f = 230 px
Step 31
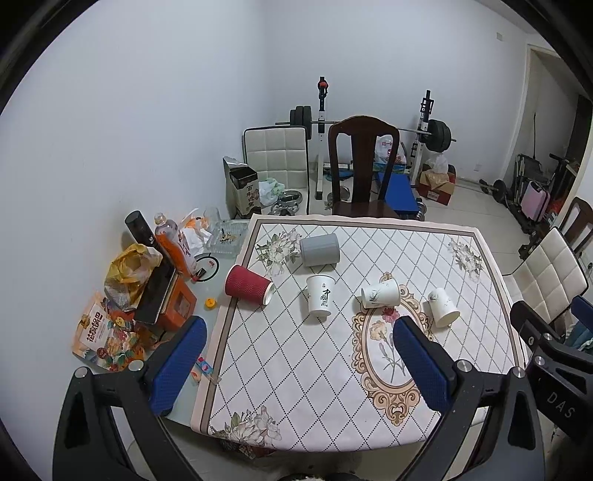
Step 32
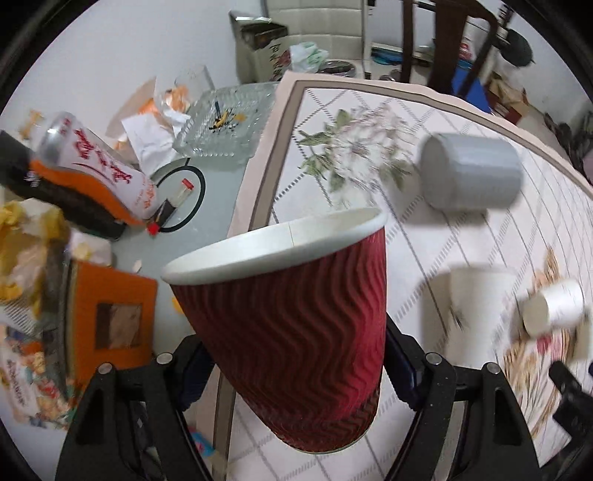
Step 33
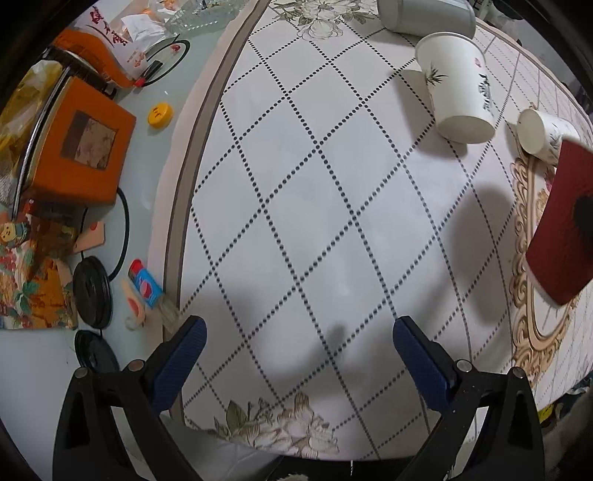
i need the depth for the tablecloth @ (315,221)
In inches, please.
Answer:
approx. 6.6 inches
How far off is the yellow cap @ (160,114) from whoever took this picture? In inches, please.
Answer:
approx. 7.1 inches
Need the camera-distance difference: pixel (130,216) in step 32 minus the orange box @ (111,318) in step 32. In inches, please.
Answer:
approx. 2.8 inches
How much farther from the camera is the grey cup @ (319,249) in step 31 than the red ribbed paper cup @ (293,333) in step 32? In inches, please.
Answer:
21.6 inches
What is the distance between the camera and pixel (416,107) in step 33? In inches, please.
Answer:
approx. 6.2 inches
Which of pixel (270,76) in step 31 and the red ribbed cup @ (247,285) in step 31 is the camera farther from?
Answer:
pixel (270,76) in step 31
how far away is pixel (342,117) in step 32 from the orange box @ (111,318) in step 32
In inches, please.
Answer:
approx. 15.2 inches
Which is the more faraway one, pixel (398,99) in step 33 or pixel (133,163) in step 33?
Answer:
pixel (133,163) in step 33
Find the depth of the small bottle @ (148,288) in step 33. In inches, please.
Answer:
approx. 6.8 inches
